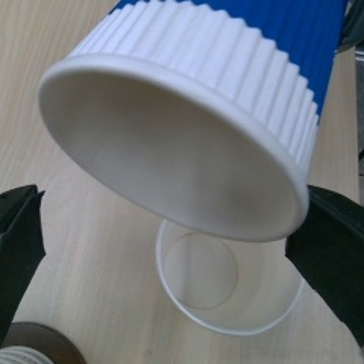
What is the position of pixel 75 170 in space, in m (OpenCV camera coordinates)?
(-0.092, -0.010, 0.274)

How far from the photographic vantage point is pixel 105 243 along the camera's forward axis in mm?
256

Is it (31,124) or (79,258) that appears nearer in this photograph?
(79,258)

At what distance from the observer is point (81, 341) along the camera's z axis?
0.23 m

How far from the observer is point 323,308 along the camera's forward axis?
264 mm

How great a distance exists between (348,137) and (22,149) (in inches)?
11.66

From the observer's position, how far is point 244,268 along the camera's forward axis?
265mm

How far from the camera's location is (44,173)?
26.9 centimetres

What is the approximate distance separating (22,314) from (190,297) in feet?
0.41

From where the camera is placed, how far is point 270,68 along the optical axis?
0.06m

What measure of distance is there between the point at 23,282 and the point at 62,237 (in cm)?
18.2

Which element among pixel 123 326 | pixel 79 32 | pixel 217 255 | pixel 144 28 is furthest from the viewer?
pixel 79 32

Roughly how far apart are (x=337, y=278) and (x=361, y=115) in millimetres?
1293

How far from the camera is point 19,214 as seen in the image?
0.252ft

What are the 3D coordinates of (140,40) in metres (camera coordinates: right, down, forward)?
(-0.008, -0.026, 0.059)

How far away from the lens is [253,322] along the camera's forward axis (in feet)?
0.83

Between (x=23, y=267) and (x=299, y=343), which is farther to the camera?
(x=299, y=343)
